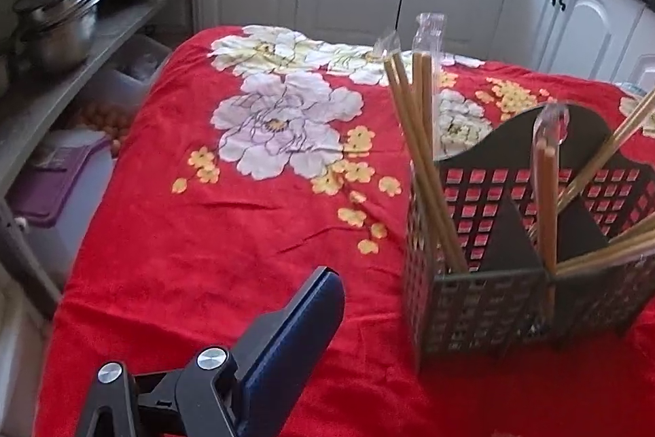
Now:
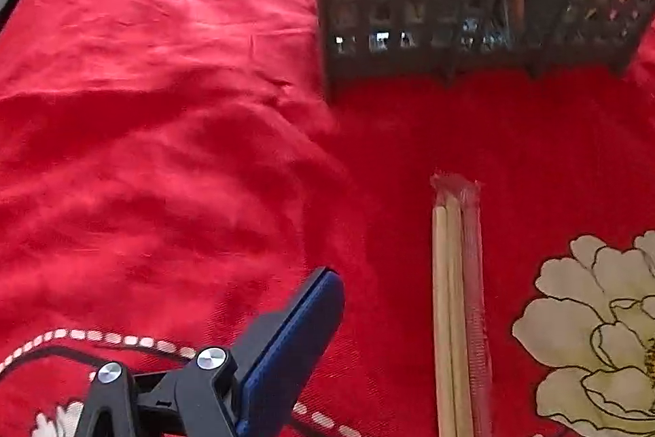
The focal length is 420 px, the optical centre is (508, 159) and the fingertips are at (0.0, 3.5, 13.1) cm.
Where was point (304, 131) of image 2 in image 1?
[409, 405]
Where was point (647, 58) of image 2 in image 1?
[644, 321]
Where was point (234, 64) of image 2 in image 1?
[350, 349]
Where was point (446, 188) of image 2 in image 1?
out of view
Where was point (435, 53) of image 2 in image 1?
[492, 346]
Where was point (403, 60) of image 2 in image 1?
[469, 351]
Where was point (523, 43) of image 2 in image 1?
[552, 334]
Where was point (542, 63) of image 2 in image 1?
[565, 342]
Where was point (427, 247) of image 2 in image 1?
out of view
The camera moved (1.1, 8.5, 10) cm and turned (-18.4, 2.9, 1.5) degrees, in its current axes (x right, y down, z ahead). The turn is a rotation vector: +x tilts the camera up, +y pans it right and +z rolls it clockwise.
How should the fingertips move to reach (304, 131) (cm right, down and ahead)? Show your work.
Match in image 1: (409, 405)
Lens distortion: too large to triangulate
Depth by eye ≈ 15.5 cm
Right of the camera ≈ -8.2 cm
Down from the camera ≈ -1.1 cm
From the fingertips = (right, down, depth) - fingertips = (-8.2, -1.1, 15.5) - (0.0, 3.5, 13.1) = (-8.2, -4.6, 2.4) cm
Would the fingertips close on that exact spot? no
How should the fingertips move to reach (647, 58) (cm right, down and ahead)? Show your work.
Match in image 1: (644, 321)
Lens distortion: too large to triangulate
Depth by eye ≈ 24.4 cm
Right of the camera ≈ 8.6 cm
Down from the camera ≈ -6.2 cm
From the fingertips = (right, down, depth) - fingertips = (8.6, -6.2, 24.4) - (0.0, 3.5, 13.1) = (8.6, -9.7, 11.3) cm
Would the fingertips close on that exact spot? no
